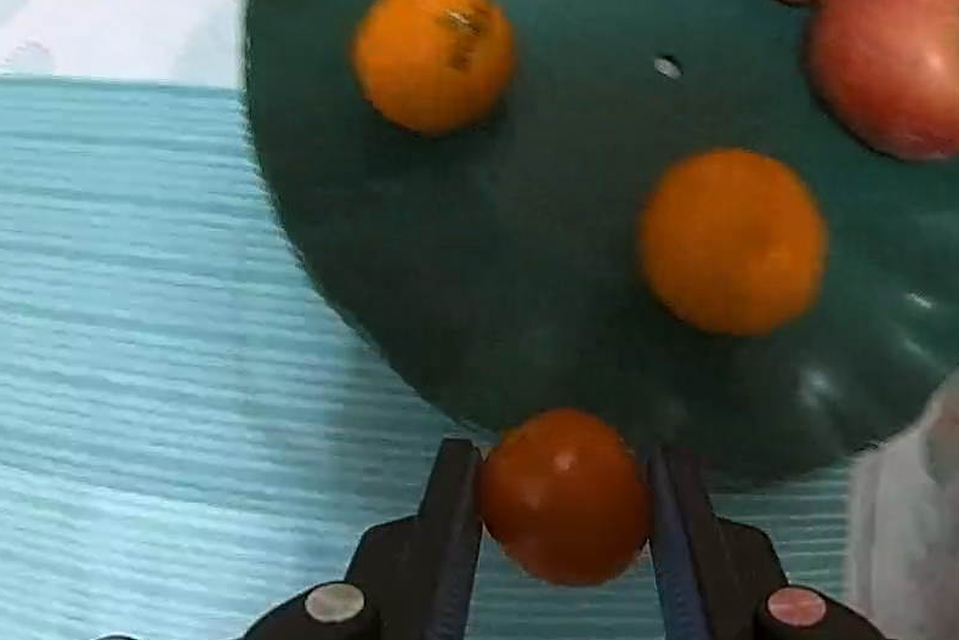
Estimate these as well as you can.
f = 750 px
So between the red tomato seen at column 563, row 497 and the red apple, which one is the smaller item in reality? The red tomato
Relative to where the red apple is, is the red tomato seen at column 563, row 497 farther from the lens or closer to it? Closer
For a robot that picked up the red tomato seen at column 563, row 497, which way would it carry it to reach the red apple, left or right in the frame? Right
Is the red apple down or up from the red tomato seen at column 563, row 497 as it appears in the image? Up
